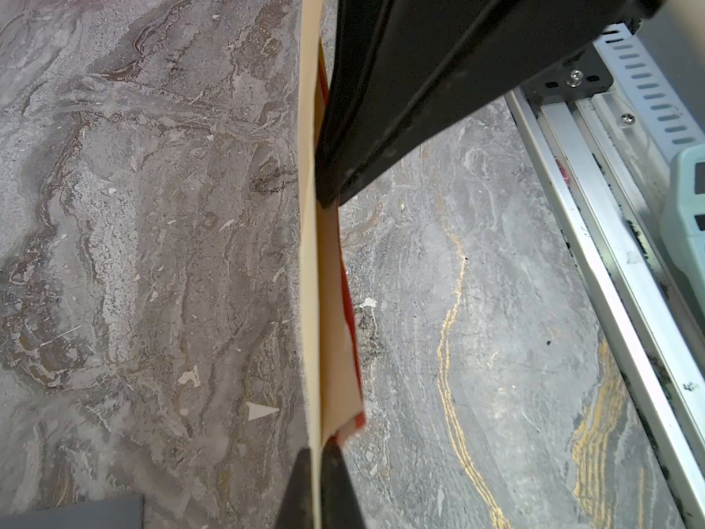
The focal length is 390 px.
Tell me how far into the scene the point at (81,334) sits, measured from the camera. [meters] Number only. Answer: 0.245
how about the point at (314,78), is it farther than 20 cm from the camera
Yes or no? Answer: no
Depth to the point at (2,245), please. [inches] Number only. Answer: 10.5
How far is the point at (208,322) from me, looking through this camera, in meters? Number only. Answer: 0.251
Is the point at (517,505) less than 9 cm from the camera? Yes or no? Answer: no
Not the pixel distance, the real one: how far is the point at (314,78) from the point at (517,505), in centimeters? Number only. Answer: 22.7
